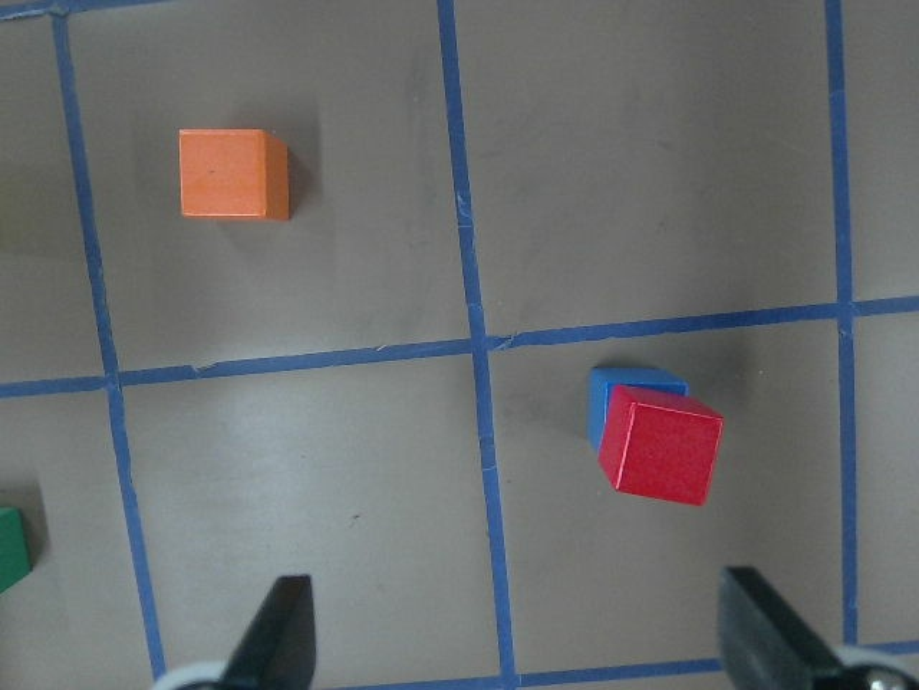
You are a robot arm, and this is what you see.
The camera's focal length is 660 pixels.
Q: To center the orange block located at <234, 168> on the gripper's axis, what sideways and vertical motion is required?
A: 5.6 inches left and 5.4 inches up
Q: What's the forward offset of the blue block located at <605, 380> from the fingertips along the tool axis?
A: approx. 9.5 inches
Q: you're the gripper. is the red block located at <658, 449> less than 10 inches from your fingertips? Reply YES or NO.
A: YES
